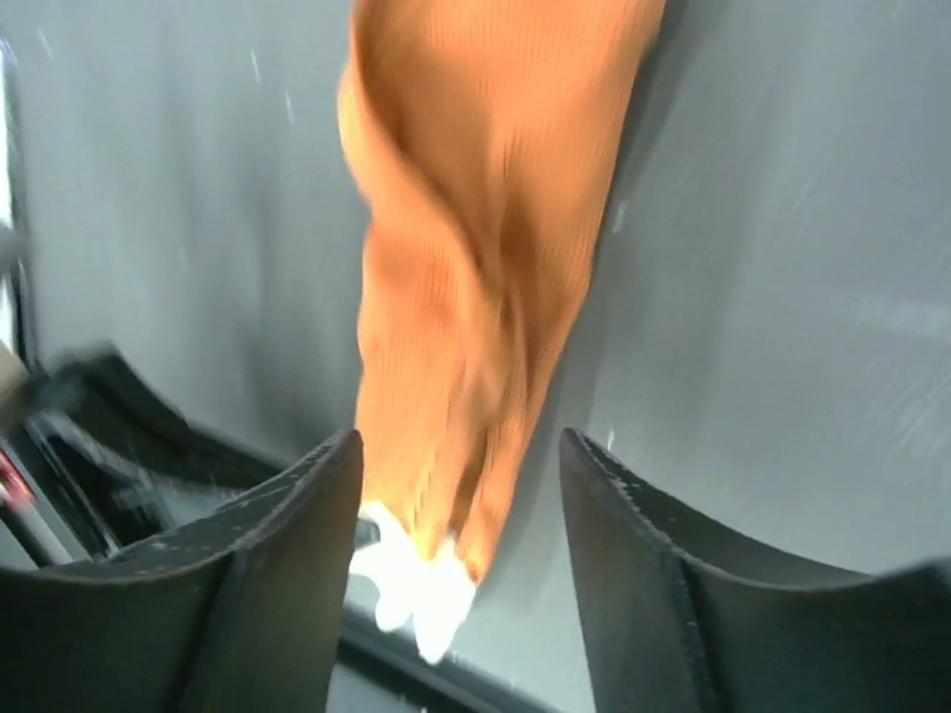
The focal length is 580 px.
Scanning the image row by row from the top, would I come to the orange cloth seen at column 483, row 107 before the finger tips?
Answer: yes
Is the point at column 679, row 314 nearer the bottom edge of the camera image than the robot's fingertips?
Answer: no
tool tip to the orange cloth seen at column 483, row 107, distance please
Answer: 9.5 centimeters
